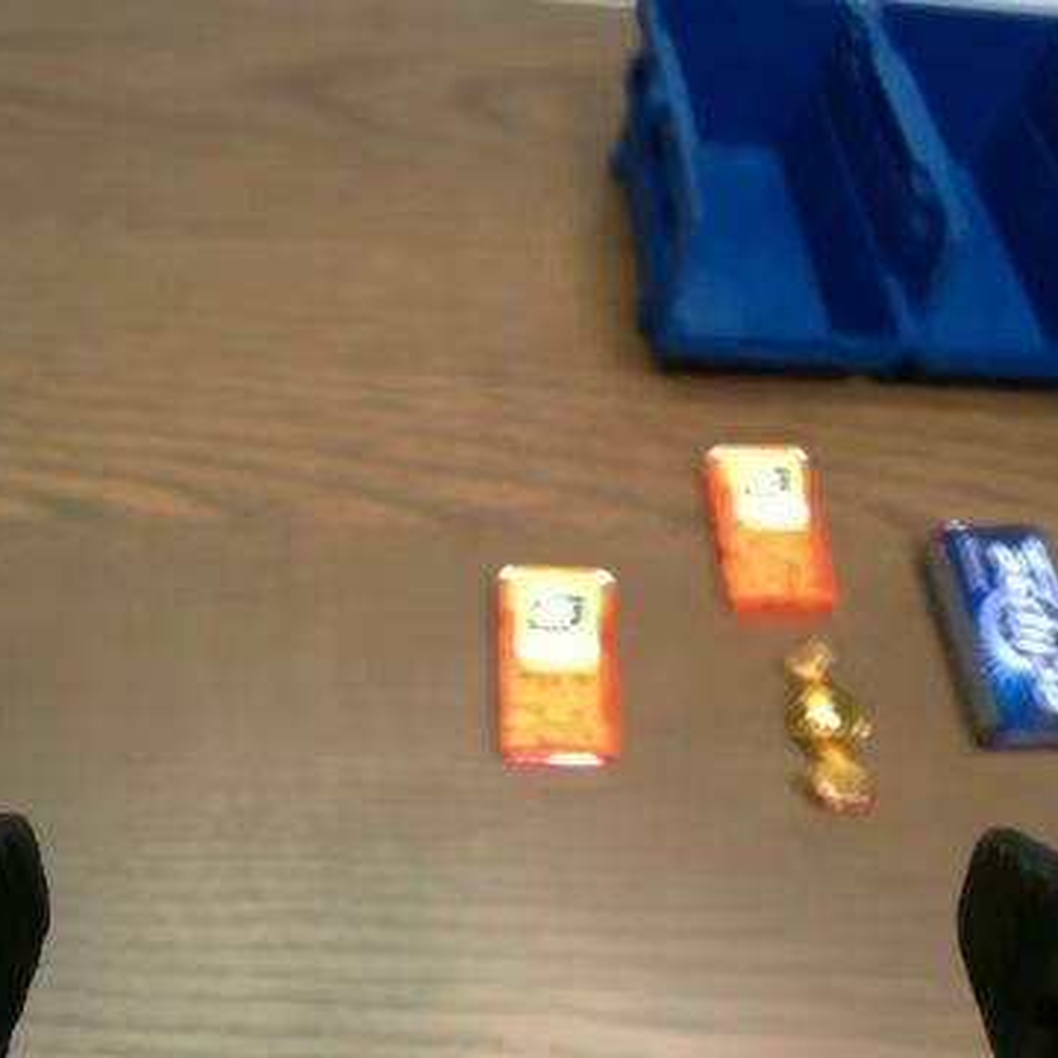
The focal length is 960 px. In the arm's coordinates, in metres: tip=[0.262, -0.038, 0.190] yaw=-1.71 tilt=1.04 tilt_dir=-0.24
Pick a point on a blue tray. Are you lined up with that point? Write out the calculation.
Blue tray: at (944, 333)
Spot straight below the gripper: (392, 1038)
Gap right in the image ~ 0.192 m
Gap up in the image ~ 0.256 m
Image right, in the arm's axes = (cos(yaw), sin(yaw)) = (cos(-1.71), sin(-1.71)) = (-0.139, -0.990)
Image up, in the arm's axes = (-sin(yaw), cos(yaw)) = (0.990, -0.139)
Move = gap right * image right + gap up * image up = 0.192 * (-0.139, -0.990) + 0.256 * (0.990, -0.139) = (0.227, -0.226) m
Goal = tip + move = (0.262, -0.038) + (0.227, -0.226) = (0.489, -0.264) m
Length of the move = sqrt(0.227**2 + (-0.226)**2) = 0.320 m
Lined up (within 0.02 m)? 0.320 >= 0.02, so no
